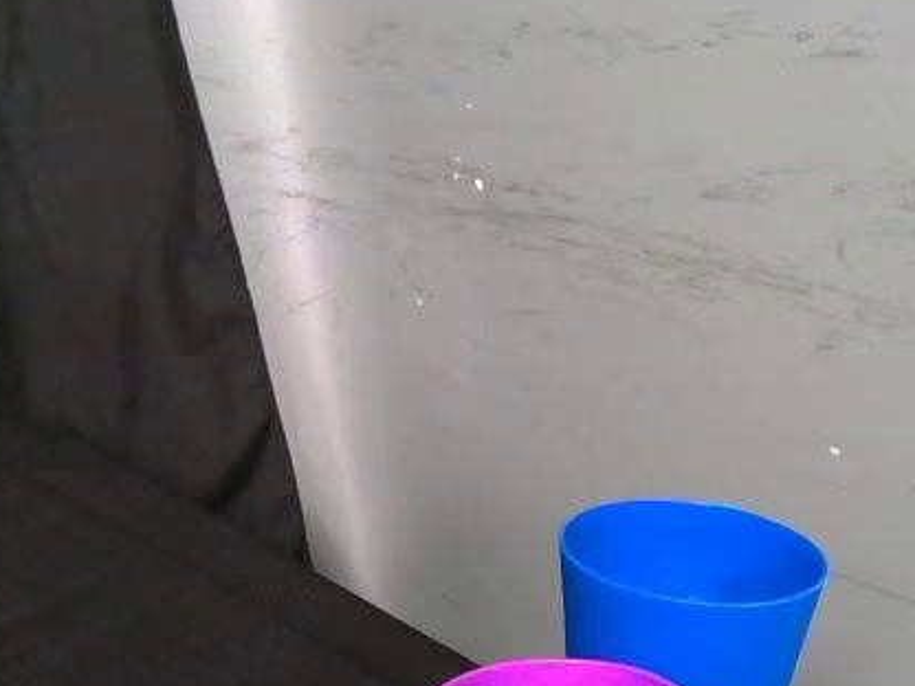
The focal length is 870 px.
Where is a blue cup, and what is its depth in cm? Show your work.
Position in the image: (726, 614)
Opposite edges: (563, 582), (797, 661)
Apparent size = √((797 - 563)² + (661 - 582)²) = 247 px
Actual size ≈ 5.8 cm
Distance from the camera = focal length × actual size / apparent size = 870 × 5.8 / 247 = 20.4 cm
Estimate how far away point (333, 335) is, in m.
0.932
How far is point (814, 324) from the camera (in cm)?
54.2
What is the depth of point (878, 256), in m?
0.500
